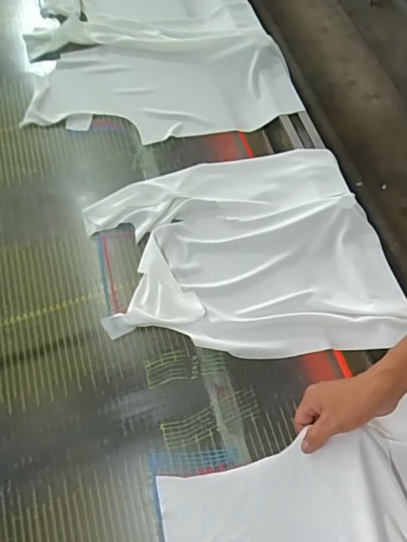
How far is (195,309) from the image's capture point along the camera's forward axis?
2.254ft

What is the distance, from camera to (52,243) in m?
0.790

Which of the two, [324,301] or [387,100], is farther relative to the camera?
[387,100]

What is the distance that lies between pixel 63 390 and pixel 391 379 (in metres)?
0.445

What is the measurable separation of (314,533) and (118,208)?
1.867 feet

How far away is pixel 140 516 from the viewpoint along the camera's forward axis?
579 millimetres

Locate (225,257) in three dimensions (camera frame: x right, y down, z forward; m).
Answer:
(0.037, -0.021, 0.738)

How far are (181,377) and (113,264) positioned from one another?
0.729 feet

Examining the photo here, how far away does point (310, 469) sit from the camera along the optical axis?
550 millimetres

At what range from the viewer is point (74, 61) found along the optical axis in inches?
38.03

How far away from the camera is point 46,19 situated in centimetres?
104.9

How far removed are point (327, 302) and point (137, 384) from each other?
0.302 metres

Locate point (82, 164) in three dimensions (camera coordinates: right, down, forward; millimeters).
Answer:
(-214, -189, 863)

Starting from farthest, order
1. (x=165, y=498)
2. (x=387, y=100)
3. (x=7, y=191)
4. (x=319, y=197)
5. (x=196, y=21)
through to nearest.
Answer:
(x=387, y=100) > (x=196, y=21) > (x=7, y=191) > (x=319, y=197) > (x=165, y=498)

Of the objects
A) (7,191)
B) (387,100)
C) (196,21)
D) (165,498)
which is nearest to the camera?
(165,498)

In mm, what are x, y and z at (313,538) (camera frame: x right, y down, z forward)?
(132, 322, 525)

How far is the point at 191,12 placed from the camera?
0.988 meters

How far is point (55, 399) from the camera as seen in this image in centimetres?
66.1

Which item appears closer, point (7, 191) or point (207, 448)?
point (207, 448)

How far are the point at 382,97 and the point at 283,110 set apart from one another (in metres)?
1.248

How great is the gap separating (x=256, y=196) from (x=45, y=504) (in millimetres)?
549

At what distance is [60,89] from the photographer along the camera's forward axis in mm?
938

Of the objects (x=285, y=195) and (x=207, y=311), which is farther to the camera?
(x=285, y=195)
